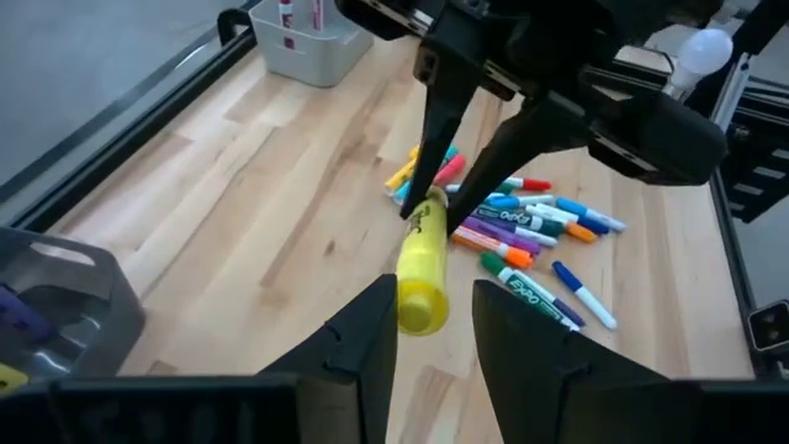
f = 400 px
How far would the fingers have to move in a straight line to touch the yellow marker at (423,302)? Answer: Something like 0.4 centimetres.
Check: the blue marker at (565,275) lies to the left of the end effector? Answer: no
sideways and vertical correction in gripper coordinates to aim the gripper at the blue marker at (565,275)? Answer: Move the gripper 16.9 centimetres to the right and 14.2 centimetres down.
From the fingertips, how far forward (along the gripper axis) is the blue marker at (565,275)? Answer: Still 28.9 centimetres.
